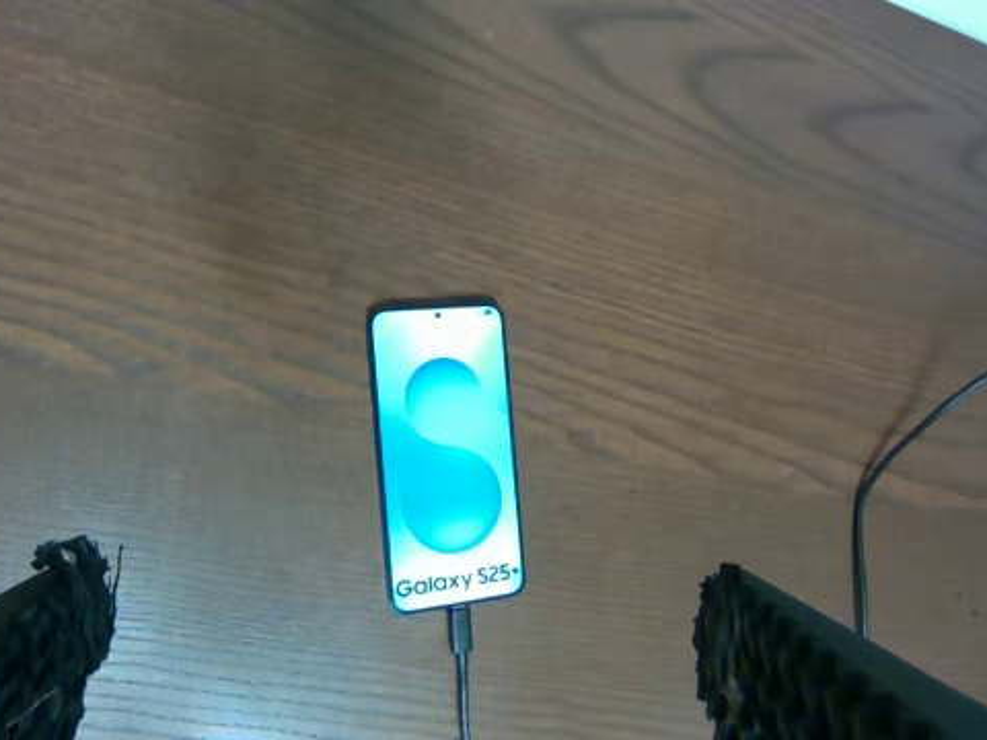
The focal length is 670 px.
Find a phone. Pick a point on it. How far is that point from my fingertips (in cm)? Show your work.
Where the fingertips would meet: at (397, 607), depth ≈ 9.5 cm
Phone: at (436, 338), depth ≈ 35.5 cm
Forward = object depth − fingertip depth = 35.5 − 9.5 = 26.0 cm
Right of the fingertips ≈ 1.8 cm
Down from the fingertips ≈ -5.1 cm
Total distance = √(forward² + right² + down²) = √(26.0² + 1.8² + (-5.1)²) = 26.6 cm
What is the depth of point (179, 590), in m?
0.321
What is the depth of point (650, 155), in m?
0.409
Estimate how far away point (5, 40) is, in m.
0.312
